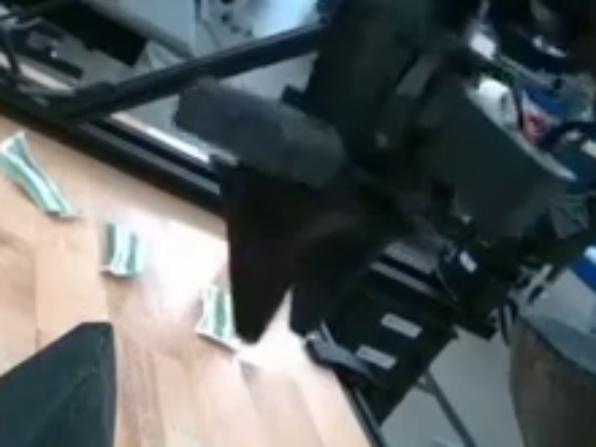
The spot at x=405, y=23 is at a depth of thirty-three centimetres.
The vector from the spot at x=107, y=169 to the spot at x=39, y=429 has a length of sixty-seven centimetres.
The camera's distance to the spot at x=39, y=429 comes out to eight centimetres.
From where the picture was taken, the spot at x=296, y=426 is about fifty-four centimetres away.
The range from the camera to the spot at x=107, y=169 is seventy-three centimetres.
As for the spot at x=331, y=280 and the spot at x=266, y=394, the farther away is the spot at x=266, y=394.
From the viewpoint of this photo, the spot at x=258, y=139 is twenty-nine centimetres away.
